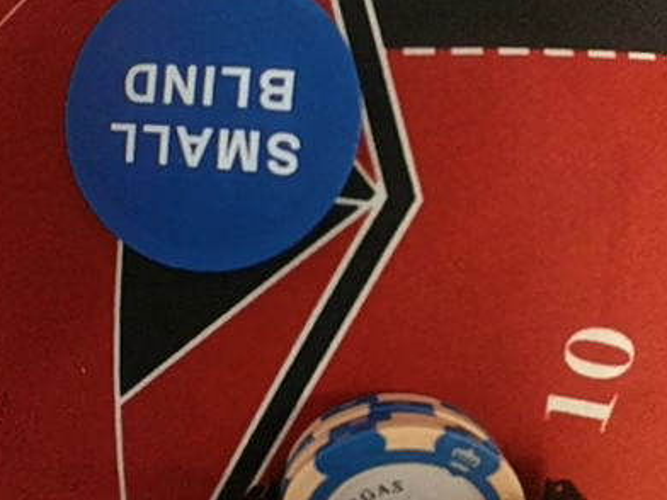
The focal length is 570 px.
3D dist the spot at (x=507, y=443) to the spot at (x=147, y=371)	6.4 cm
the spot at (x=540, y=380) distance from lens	9.2 cm
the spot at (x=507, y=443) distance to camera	9.4 cm
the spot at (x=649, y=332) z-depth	8.9 cm
